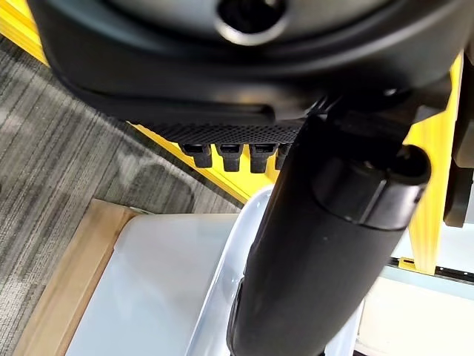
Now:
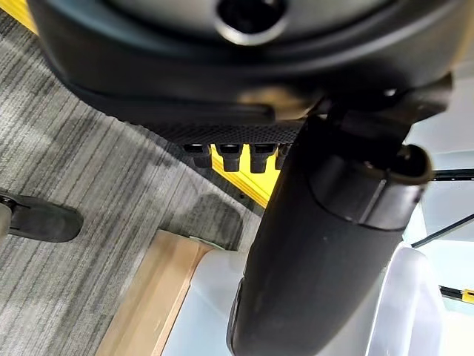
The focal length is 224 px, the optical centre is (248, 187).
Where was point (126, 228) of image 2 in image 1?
[53, 196]
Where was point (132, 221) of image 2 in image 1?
[60, 189]
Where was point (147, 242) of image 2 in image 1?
[81, 211]
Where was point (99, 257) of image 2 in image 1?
[24, 225]
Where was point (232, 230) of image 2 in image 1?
[182, 203]
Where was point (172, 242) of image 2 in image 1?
[102, 209]
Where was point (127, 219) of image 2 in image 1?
[54, 187]
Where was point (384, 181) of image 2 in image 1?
on the gripper
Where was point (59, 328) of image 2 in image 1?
out of view
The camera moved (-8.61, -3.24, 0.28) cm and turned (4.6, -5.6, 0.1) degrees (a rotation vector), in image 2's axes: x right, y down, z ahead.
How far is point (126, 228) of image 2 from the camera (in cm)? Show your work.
Match in image 1: (53, 196)
Lens distortion: small
With the camera's turn undone = (53, 196) rotated by (-4.6, 5.6, -0.1) degrees = (88, 213)
Shift in x = 88 − 126 = -38 px
Pixels from centre = 88 − 248 = -160 px
Depth = (focal length × move right − pixels from centre × move ahead) / shift = (224 × (-8.61) − (-160) × 0.28) / (-38) = (-1928.64 − (-44.8)) / (-38) = -1883.84 / (-38) = 49.6 cm
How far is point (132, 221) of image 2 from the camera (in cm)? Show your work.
Match in image 1: (60, 189)
Lens distortion: small
With the camera's turn undone = (60, 189) rotated by (-4.6, 5.6, -0.1) degrees = (94, 207)
Shift in x = 94 − 132 = -38 px
Pixels from centre = 94 − 248 = -154 px
Depth = (focal length × move right − pixels from centre × move ahead) / shift = (224 × (-8.61) − (-154) × 0.28) / (-38) = (-1928.64 − (-43.12)) / (-38) = -1885.52 / (-38) = 49.6 cm
